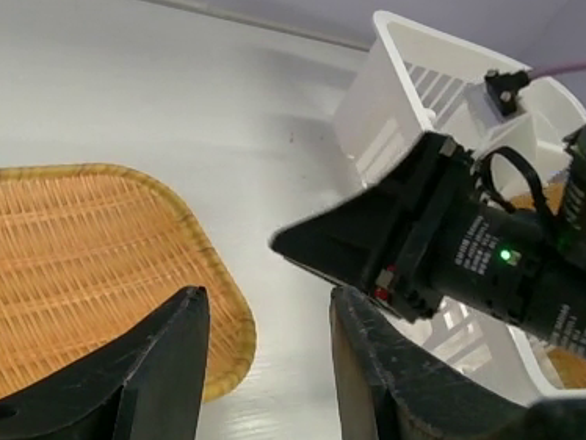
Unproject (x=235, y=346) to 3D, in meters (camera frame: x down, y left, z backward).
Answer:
(0.084, 0.038, -0.403)

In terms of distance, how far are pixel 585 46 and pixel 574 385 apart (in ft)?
1.898

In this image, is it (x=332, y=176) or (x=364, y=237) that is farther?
(x=332, y=176)

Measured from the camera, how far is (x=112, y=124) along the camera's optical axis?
0.550 metres

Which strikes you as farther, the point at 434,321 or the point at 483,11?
the point at 483,11

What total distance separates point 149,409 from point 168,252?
0.362m

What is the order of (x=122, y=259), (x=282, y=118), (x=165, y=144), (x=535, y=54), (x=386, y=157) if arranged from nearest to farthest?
(x=122, y=259), (x=165, y=144), (x=386, y=157), (x=282, y=118), (x=535, y=54)

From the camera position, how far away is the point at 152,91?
1.976ft

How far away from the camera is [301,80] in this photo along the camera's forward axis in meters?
0.741

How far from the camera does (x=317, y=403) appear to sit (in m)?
0.482

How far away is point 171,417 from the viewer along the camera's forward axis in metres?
0.105

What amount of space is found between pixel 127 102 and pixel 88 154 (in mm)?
83

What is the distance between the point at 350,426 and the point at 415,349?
0.017 metres

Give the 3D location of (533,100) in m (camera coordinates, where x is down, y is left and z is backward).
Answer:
(-0.145, -0.294, -0.749)

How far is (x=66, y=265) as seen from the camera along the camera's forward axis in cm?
41.0

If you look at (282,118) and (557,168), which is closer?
(282,118)

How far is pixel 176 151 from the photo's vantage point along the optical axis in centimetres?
57.1

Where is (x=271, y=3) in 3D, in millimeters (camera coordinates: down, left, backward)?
(-277, 27, -789)

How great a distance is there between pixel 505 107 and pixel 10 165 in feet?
1.194

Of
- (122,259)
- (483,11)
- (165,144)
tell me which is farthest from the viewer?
(483,11)

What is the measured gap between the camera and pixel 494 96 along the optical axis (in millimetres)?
363

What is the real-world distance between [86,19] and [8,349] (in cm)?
39.1

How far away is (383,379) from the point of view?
8.6 cm
